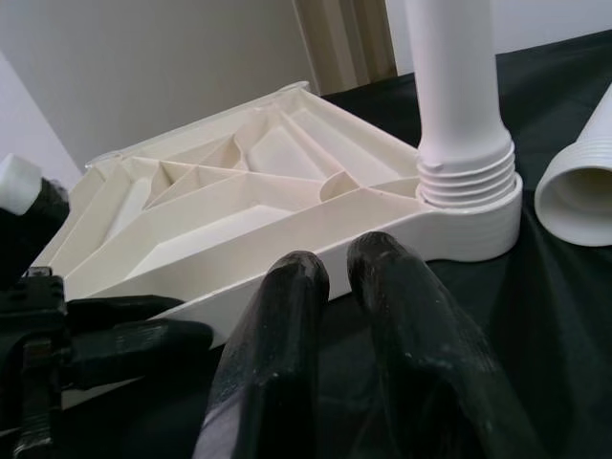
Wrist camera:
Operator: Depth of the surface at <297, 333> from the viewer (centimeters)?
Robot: 6.3 cm.
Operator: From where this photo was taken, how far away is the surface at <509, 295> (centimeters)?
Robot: 17.2 cm.
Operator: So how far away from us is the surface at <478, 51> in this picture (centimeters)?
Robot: 15.4 cm.
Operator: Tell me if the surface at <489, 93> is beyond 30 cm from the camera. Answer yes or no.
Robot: No.
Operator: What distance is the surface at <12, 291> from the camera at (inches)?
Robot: 6.1 in.
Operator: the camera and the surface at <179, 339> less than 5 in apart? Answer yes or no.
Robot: No.
